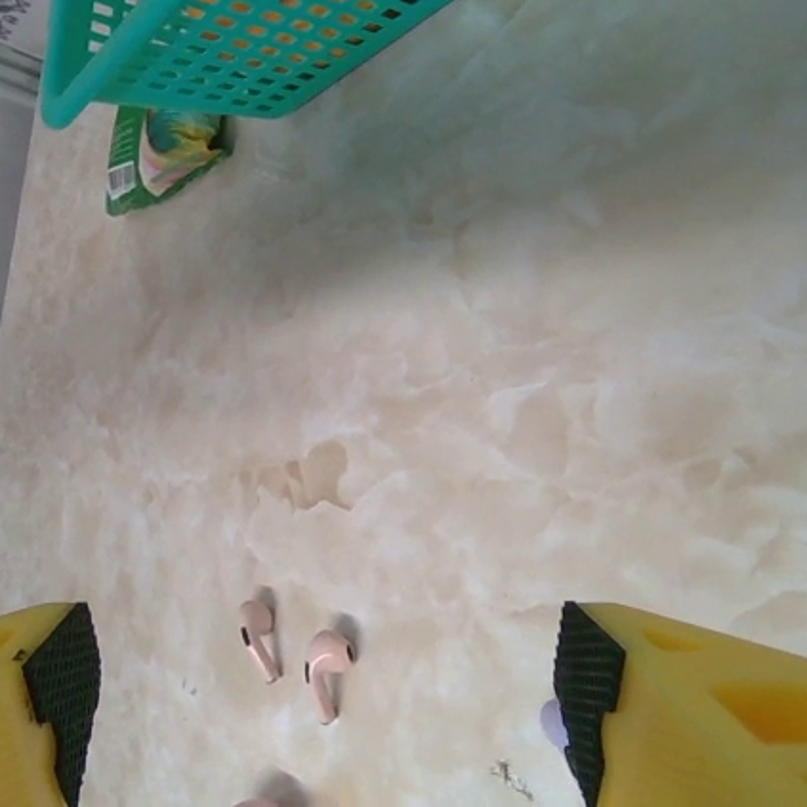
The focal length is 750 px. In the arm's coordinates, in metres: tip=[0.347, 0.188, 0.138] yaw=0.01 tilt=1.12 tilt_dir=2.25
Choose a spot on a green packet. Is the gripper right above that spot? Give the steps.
Green packet: pixel (161, 149)
Spot straight below the gripper: (769, 626)
Error right in the picture ≈ -0.264 m
Error up in the picture ≈ 0.254 m
Picture right, in the arm's axes = (cos(yaw), sin(yaw)) = (cos(0.01), sin(0.01)) = (1.000, 0.010)
Picture up, in the arm's axes = (-sin(yaw), cos(yaw)) = (-0.010, 1.000)
Move = error right · picture right + error up · picture up = -0.264 · (1.000, 0.010) + 0.254 · (-0.010, 1.000) = (-0.267, 0.251) m
New position = tip + move = (0.347, 0.188) + (-0.267, 0.251) = (0.080, 0.439) m
Length of the move = √((-0.267)² + 0.251²) = 0.366 m
Lined up (within 0.02 m)? 0.366 ≥ 0.02, so no
